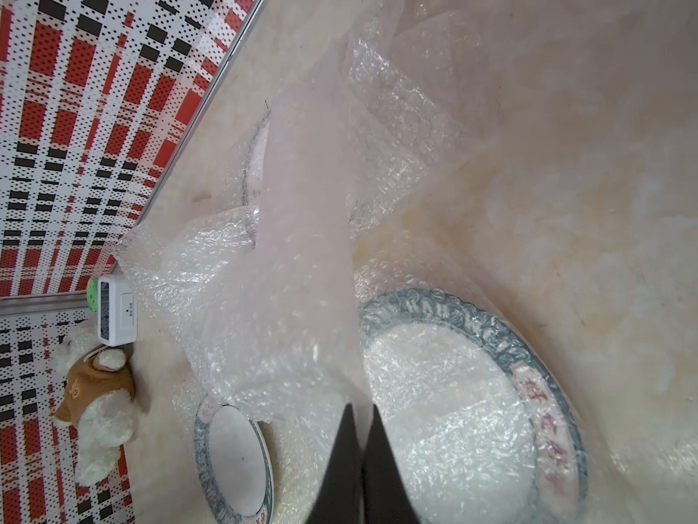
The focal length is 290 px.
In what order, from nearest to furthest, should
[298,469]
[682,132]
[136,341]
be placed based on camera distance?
[682,132] < [298,469] < [136,341]

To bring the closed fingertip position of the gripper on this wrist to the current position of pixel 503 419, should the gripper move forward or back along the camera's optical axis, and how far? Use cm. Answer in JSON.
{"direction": "forward", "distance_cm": 11.2}

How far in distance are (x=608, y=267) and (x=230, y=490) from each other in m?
0.49

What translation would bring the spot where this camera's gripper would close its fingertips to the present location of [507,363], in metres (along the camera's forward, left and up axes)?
(0.106, -0.108, -0.015)

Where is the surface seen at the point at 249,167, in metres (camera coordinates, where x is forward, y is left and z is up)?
(0.381, 0.130, 0.115)

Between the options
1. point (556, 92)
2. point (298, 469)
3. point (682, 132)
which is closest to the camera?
point (682, 132)

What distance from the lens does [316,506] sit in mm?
61

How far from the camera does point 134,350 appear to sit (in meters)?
0.64

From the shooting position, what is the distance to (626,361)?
0.564ft

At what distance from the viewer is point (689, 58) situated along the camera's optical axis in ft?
0.51

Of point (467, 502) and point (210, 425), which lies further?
point (210, 425)

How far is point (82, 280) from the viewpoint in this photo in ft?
2.52

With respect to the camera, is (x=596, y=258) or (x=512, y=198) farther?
(x=512, y=198)

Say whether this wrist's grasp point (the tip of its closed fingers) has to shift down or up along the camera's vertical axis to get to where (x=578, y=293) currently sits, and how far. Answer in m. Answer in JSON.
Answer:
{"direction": "up", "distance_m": 0.032}

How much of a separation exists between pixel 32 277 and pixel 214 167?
62.3cm

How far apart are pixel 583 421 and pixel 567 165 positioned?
0.15m

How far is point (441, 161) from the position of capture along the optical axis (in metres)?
0.23

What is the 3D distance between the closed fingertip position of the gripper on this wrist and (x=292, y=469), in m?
0.30

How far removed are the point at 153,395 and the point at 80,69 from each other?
525 mm

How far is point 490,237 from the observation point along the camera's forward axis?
8.37 inches

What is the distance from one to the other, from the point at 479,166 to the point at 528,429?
174 mm

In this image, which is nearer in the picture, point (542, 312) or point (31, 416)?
point (542, 312)

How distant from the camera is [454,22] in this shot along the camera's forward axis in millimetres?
228

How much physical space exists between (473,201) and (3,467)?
39.43 inches

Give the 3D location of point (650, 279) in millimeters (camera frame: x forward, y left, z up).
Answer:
(166, -171, -9)

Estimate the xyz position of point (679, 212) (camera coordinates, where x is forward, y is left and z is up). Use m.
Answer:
(0.159, -0.180, 0.025)

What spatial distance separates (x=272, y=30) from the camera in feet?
1.18
